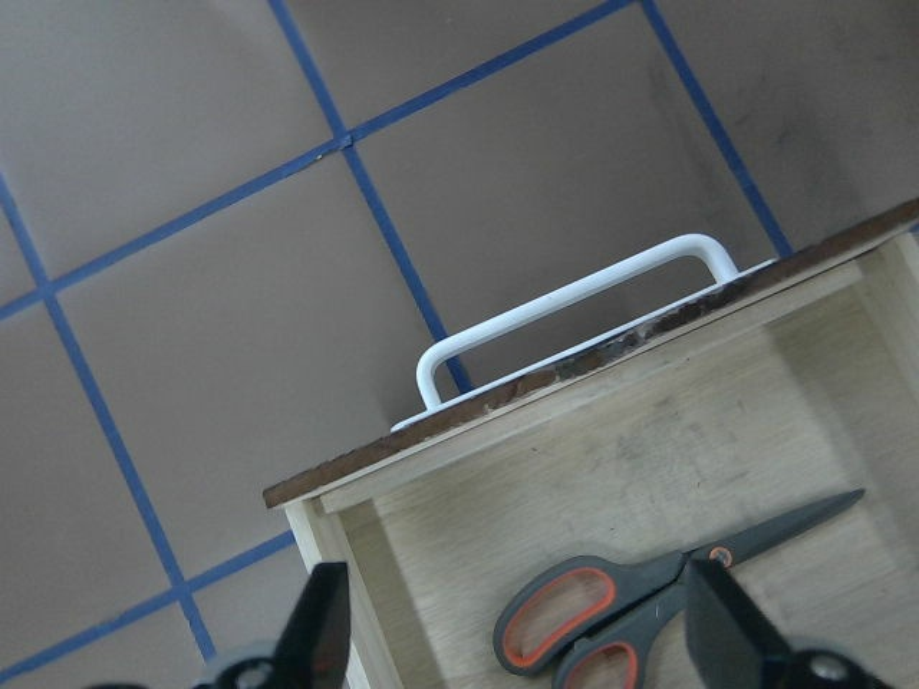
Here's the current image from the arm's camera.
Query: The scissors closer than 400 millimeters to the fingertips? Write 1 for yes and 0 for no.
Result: 1
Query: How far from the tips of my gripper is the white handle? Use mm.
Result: About 224 millimeters.
